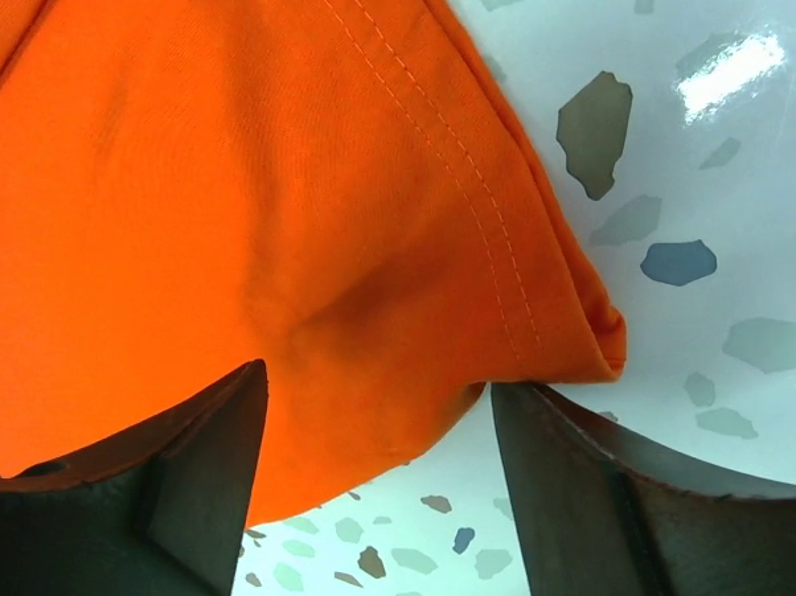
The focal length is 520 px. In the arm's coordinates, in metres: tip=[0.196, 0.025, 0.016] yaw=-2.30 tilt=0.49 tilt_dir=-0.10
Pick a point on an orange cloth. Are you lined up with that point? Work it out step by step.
Orange cloth: pixel (206, 179)
Going straight down, the gripper lands at: (386, 360)
Offset right in the image ≈ -0.052 m
Offset up in the image ≈ 0.050 m
Image right, in the arm's axes = (cos(yaw), sin(yaw)) = (cos(-2.30), sin(-2.30)) = (-0.666, -0.746)
Image up, in the arm's axes = (-sin(yaw), cos(yaw)) = (0.746, -0.666)
Move = offset right × image right + offset up × image up = -0.052 × (-0.666, -0.746) + 0.050 × (0.746, -0.666) = (0.072, 0.005) m
New position = tip + move = (0.196, 0.025) + (0.072, 0.005) = (0.268, 0.030) m
Distance to move = √(0.072² + 0.005²) = 0.072 m
Lined up (within 0.02 m)? 0.072 ≥ 0.02, so no
